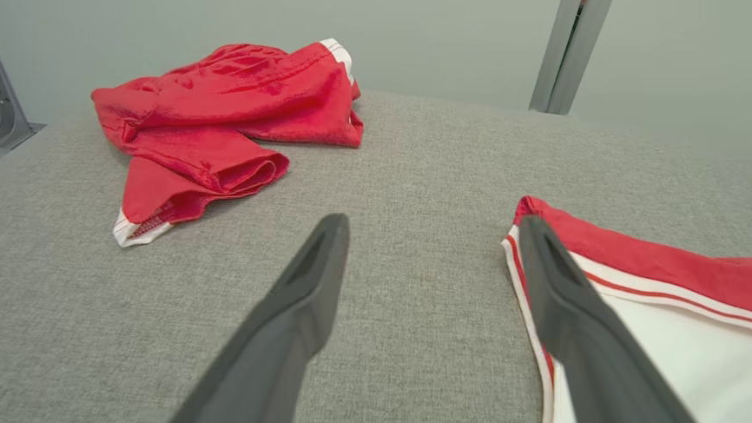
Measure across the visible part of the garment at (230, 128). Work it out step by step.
Physical span ≈ 16.9 cm
Endpoints: (129, 163), (357, 85)
Apparent span = √((357 − 129)² + (163 − 85)²) = 241 px
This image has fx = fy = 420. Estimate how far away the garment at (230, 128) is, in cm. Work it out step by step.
Depth = focal length × physical span / apparent span = 420 × 16.9 / 241 = 29.5 cm
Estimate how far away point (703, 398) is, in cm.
19.0
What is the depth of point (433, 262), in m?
0.25
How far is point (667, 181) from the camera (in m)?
0.35
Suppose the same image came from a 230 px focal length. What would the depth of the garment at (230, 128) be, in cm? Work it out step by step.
Depth = focal length × physical span / apparent span = 230 × 16.9 / 241 = 16.1 cm
